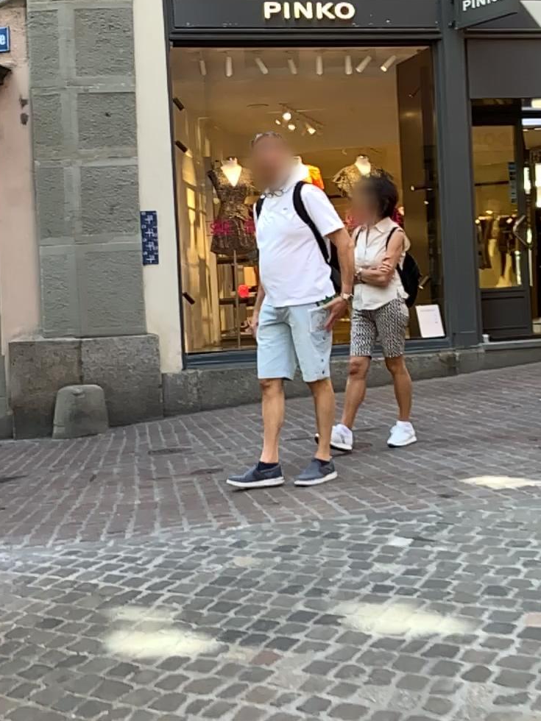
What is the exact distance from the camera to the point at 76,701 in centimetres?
343

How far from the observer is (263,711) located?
127 inches

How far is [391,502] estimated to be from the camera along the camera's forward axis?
4.99 meters

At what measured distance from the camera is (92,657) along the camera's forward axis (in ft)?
12.3

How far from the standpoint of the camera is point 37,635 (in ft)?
13.0

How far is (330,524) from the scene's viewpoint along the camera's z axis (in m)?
4.78

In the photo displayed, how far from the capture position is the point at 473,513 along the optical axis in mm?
4716

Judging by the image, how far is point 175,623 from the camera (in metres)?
3.89
